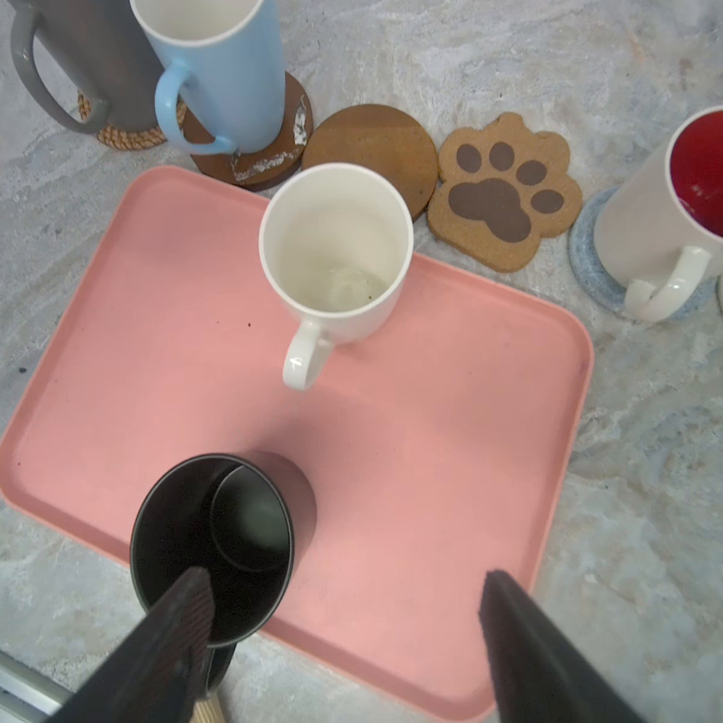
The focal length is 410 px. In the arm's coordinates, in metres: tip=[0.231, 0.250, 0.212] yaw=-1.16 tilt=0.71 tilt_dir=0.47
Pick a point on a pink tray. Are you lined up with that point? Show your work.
Pink tray: pixel (430, 430)
Where the gripper would land if lowered straight down: (356, 508)
Gap right in the picture ≈ 0.054 m
Gap up in the picture ≈ 0.049 m
Picture right, in the arm's axes = (cos(yaw), sin(yaw)) = (cos(-1.16), sin(-1.16)) = (0.399, -0.917)
Picture up, in the arm's axes = (-sin(yaw), cos(yaw)) = (0.917, 0.399)
Move = gap right · picture right + gap up · picture up = 0.054 · (0.399, -0.917) + 0.049 · (0.917, 0.399) = (0.066, -0.030) m
Goal = tip + move = (0.231, 0.250) + (0.066, -0.030) = (0.297, 0.220) m
Length of the move = √(0.066² + (-0.030)²) = 0.072 m
Lined up (within 0.02 m)? 0.072 ≥ 0.02, so no
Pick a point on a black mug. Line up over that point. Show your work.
Black mug: pixel (225, 518)
Where the gripper would land if lowered straight down: (356, 508)
Gap right in the picture ≈ -0.091 m
Gap up in the picture ≈ -0.005 m
Picture right, in the arm's axes = (cos(yaw), sin(yaw)) = (cos(-1.16), sin(-1.16)) = (0.399, -0.917)
Picture up, in the arm's axes = (-sin(yaw), cos(yaw)) = (0.917, 0.399)
Move = gap right · picture right + gap up · picture up = -0.091 · (0.399, -0.917) + (-0.005) · (0.917, 0.399) = (-0.041, 0.081) m
Goal = tip + move = (0.231, 0.250) + (-0.041, 0.081) = (0.190, 0.331) m
Length of the move = √((-0.041)² + 0.081²) = 0.091 m
Already lined up (within 0.02 m)? 0.091 ≥ 0.02, so no
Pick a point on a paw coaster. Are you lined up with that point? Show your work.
Paw coaster: pixel (506, 202)
Where the gripper would land if lowered straight down: (356, 508)
Gap right in the picture ≈ 0.122 m
Gap up in the picture ≈ 0.215 m
Picture right, in the arm's axes = (cos(yaw), sin(yaw)) = (cos(-1.16), sin(-1.16)) = (0.399, -0.917)
Picture up, in the arm's axes = (-sin(yaw), cos(yaw)) = (0.917, 0.399)
Move = gap right · picture right + gap up · picture up = 0.122 · (0.399, -0.917) + 0.215 · (0.917, 0.399) = (0.246, -0.026) m
Goal = tip + move = (0.231, 0.250) + (0.246, -0.026) = (0.477, 0.224) m
Length of the move = √(0.246² + (-0.026)²) = 0.247 m
Lined up (within 0.02 m)? 0.247 ≥ 0.02, so no
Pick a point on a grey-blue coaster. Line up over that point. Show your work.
Grey-blue coaster: pixel (594, 279)
Where the gripper would land if lowered straight down: (356, 508)
Gap right in the picture ≈ 0.182 m
Gap up in the picture ≈ 0.153 m
Picture right, in the arm's axes = (cos(yaw), sin(yaw)) = (cos(-1.16), sin(-1.16)) = (0.399, -0.917)
Picture up, in the arm's axes = (-sin(yaw), cos(yaw)) = (0.917, 0.399)
Move = gap right · picture right + gap up · picture up = 0.182 · (0.399, -0.917) + 0.153 · (0.917, 0.399) = (0.213, -0.106) m
Goal = tip + move = (0.231, 0.250) + (0.213, -0.106) = (0.444, 0.144) m
Length of the move = √(0.213² + (-0.106)²) = 0.238 m
Already lined up (within 0.02 m)? 0.238 ≥ 0.02, so no
